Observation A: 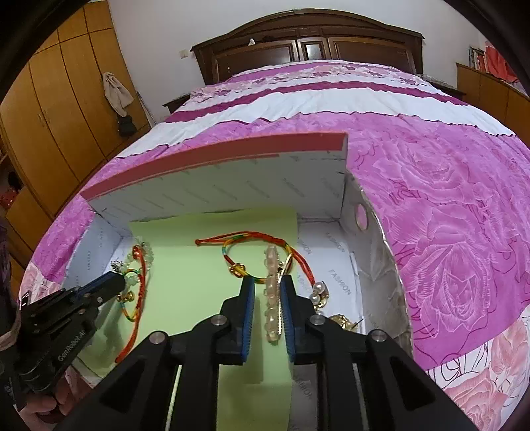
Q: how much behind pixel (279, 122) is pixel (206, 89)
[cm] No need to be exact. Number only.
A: 71
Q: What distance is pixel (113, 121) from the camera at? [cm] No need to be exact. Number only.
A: 137
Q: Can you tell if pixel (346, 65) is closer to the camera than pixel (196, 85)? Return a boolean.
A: True
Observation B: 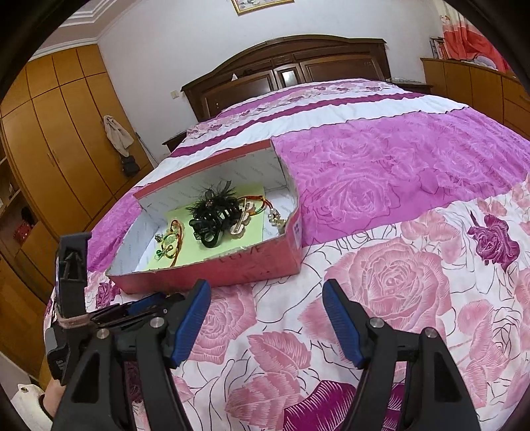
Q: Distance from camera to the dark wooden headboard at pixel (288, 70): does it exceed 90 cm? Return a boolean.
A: True
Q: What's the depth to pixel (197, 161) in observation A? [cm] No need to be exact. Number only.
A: 13
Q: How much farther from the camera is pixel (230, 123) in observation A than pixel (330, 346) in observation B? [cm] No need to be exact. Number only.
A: 25
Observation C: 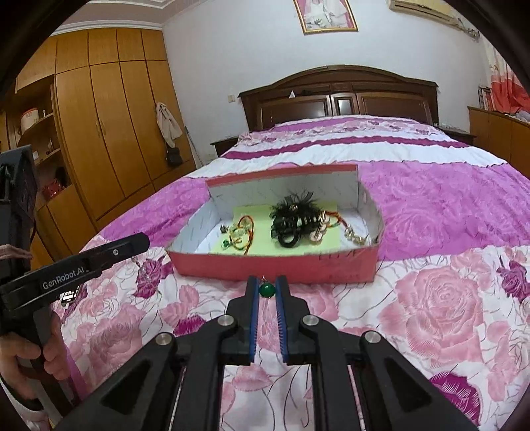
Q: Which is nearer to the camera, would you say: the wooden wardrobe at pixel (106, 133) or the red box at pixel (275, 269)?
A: red box
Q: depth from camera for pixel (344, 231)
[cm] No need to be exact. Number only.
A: 27
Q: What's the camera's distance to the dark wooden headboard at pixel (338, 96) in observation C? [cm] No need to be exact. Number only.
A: 149
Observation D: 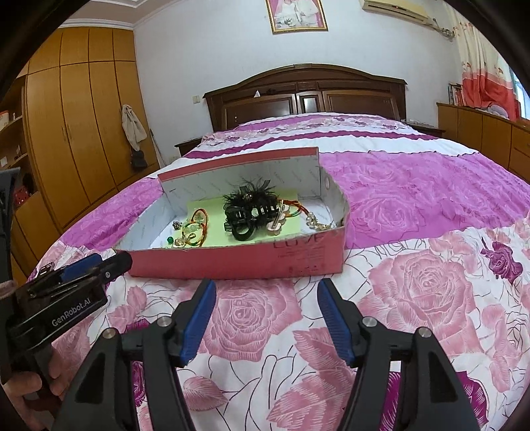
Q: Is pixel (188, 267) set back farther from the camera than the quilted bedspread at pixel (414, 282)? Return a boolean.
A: True
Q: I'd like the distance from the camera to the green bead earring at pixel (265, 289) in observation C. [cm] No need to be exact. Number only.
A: 12
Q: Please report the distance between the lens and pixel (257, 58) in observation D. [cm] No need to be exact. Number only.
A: 146
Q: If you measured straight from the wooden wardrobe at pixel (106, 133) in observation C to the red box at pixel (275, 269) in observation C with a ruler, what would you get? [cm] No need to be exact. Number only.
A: 203
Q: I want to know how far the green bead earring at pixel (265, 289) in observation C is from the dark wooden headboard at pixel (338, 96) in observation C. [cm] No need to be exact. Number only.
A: 198
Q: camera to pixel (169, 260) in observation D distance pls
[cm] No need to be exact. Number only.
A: 19
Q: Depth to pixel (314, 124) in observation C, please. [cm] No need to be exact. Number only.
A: 135
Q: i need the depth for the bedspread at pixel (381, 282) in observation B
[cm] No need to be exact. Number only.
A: 15
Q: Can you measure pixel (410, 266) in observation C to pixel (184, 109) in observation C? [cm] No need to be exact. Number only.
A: 271
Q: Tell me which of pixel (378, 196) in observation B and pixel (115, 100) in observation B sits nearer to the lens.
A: pixel (378, 196) in observation B
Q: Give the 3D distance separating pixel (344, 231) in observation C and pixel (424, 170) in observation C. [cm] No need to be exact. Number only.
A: 37
